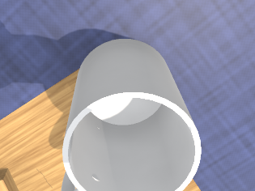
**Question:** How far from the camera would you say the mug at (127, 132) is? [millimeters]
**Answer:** 288mm

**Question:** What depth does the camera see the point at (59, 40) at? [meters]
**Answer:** 0.274m

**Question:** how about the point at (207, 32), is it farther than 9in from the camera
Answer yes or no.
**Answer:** Yes

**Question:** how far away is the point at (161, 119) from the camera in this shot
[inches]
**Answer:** 10.9in

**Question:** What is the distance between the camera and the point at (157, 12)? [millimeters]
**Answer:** 271mm

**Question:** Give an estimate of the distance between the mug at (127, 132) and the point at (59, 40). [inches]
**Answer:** 3.4in

